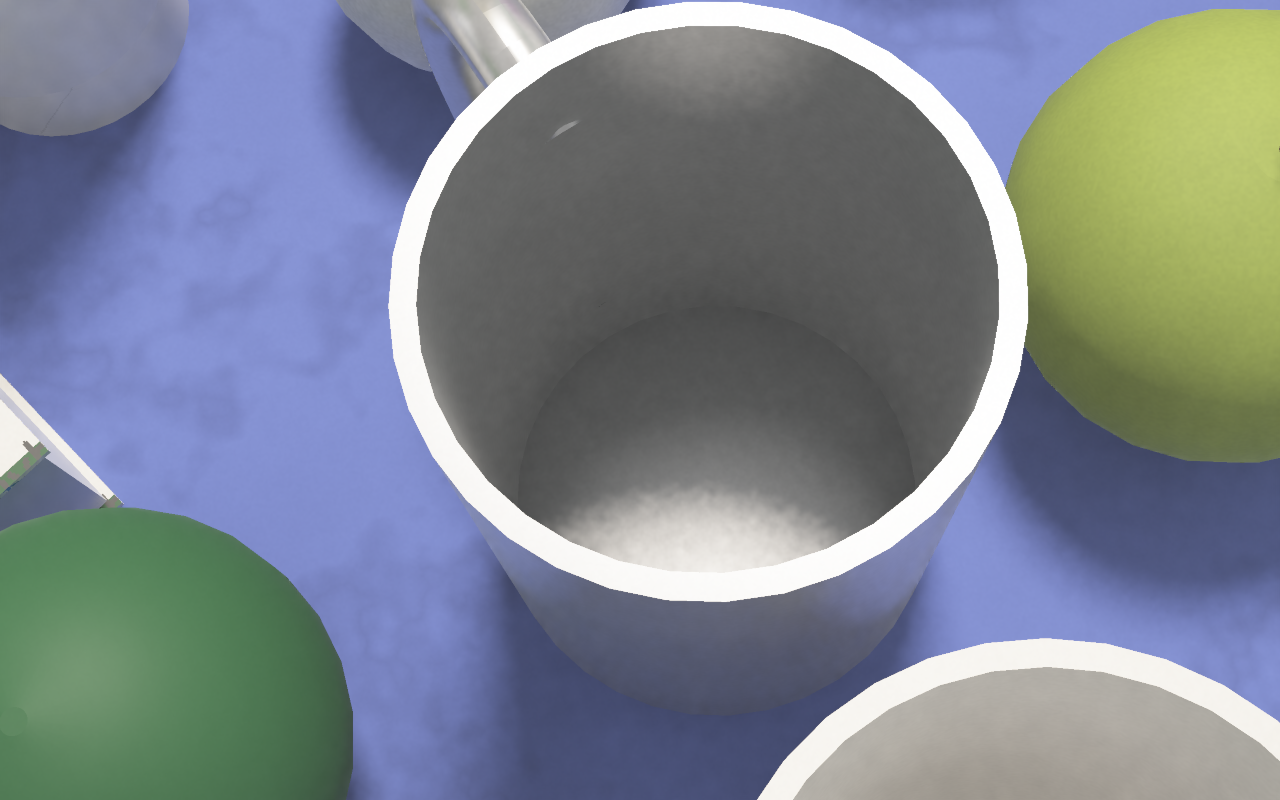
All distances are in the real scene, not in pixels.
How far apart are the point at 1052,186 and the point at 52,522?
143mm

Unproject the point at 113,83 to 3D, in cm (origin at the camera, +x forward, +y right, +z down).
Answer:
(29.9, -8.9, -5.3)

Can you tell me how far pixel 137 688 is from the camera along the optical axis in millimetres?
215

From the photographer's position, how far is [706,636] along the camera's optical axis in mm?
202

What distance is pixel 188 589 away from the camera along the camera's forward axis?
226mm

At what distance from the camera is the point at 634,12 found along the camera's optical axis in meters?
0.20

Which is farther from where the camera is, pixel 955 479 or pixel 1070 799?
pixel 1070 799

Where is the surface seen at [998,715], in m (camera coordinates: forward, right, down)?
(0.203, 0.041, 0.036)

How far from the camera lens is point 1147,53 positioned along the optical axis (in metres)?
0.24

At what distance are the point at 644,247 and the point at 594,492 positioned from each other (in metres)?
0.04

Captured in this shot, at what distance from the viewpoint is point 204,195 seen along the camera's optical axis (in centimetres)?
30.3

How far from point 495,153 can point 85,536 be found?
0.249 feet

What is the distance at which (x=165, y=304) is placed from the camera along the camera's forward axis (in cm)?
29.8

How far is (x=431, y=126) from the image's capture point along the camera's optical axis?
0.30 meters

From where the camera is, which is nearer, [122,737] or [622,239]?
[122,737]

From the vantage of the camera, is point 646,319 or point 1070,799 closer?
point 1070,799

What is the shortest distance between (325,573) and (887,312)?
99 millimetres
